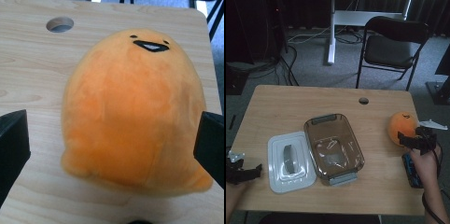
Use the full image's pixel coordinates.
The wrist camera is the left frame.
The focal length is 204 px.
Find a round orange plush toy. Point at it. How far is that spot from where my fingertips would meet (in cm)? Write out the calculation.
Where the fingertips would meet: pixel (107, 123), depth ≈ 11.2 cm
Round orange plush toy: pixel (134, 107), depth ≈ 13.0 cm
Ahead = object depth - fingertip depth = 13.0 - 11.2 = 1.8 cm
Right of the fingertips ≈ 1.8 cm
Down from the fingertips ≈ -0.9 cm
Distance = sqrt(ahead^2 + right^2 + down^2) = sqrt(1.8^2 + 1.8^2 + (-0.9)^2) = 2.7 cm
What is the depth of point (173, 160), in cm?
13.3
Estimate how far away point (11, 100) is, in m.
0.269
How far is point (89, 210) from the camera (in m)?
0.188
